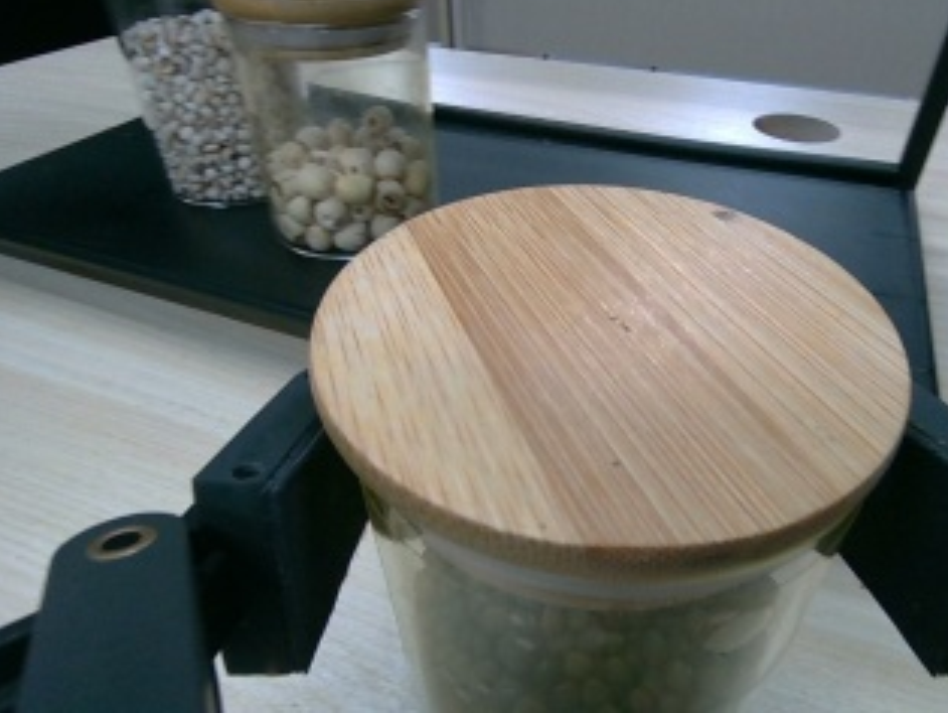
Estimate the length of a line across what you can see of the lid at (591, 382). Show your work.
Physical span ~ 6.4 cm
Edges: (312, 382), (907, 382)
Apparent span = 907 - 312 = 595 px
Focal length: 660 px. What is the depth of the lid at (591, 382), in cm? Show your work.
Depth = focal length * physical span / apparent span = 660 * 6.4 / 595 = 7.1 cm
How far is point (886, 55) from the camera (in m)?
1.59
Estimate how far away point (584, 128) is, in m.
0.40
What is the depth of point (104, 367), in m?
0.25
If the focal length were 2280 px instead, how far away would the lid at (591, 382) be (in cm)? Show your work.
Depth = focal length * physical span / apparent span = 2280 * 6.4 / 595 = 24.5 cm
